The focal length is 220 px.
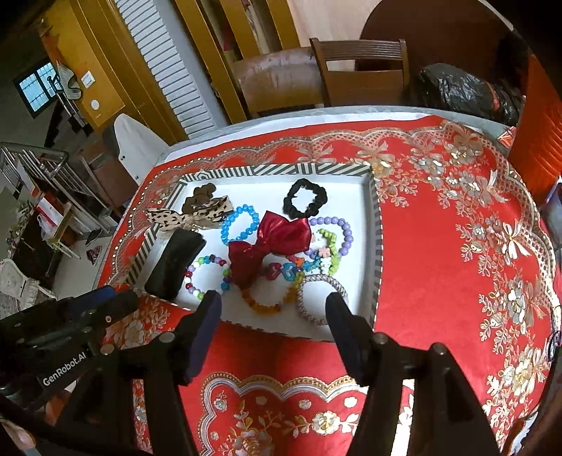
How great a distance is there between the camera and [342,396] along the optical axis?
15.9 centimetres

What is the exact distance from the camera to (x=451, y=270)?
18.8cm

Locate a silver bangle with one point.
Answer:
(321, 298)

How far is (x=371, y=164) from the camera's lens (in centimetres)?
31.2

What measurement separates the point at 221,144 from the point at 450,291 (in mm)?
524

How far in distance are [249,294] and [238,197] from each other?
0.541 feet

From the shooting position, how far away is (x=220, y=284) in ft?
0.859

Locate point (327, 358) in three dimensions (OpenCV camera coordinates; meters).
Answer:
(0.055, 0.118, 0.186)

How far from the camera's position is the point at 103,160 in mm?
772

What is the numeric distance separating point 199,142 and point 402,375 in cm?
61.7

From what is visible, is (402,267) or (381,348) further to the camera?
(402,267)

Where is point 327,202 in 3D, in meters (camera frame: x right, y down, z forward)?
(0.077, -0.051, 0.287)

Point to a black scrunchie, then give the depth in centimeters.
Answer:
(305, 202), 29.8 centimeters

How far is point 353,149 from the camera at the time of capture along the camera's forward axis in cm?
34.3

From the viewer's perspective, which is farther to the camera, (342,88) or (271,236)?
(342,88)

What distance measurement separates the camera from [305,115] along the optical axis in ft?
1.492

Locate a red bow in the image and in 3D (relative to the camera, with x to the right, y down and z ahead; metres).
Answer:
(272, 244), at (0.001, 0.005, 0.250)

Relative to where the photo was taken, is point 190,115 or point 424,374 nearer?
point 424,374

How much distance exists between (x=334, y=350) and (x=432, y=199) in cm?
24.9

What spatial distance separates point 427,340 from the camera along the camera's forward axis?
161 millimetres
